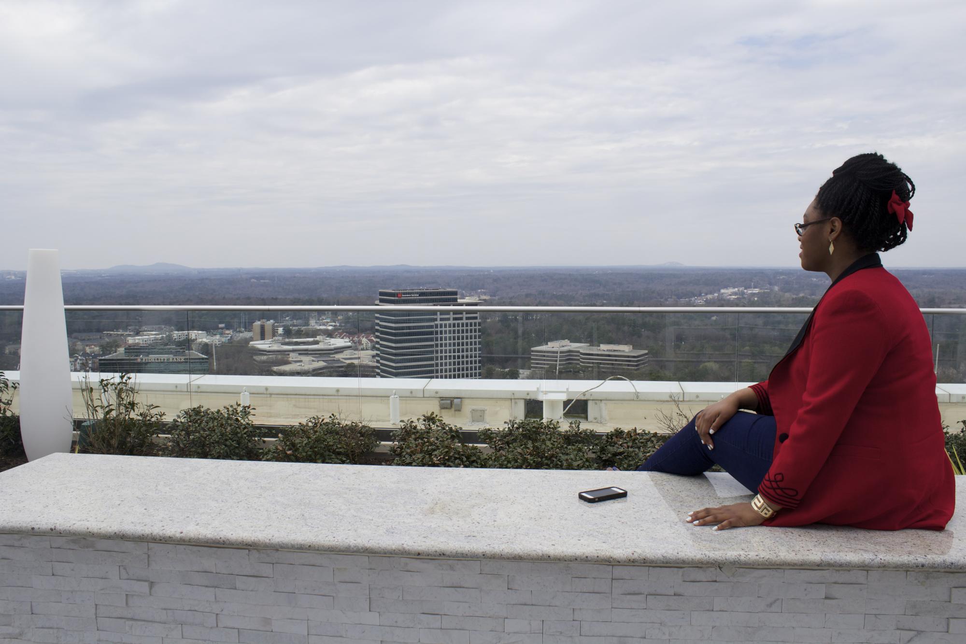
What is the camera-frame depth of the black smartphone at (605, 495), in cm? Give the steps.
Opposite edges: (579, 498), (625, 490)
Real size across the line of sight ~ 15.4 cm
Size in pixels = sqrt((625 - 579)**2 + (498 - 490)**2) = 47 px
Focal length ~ 630 px
Distance = focal length * real size / size in pixels = 630 * 15.4 / 47 = 206.4 cm
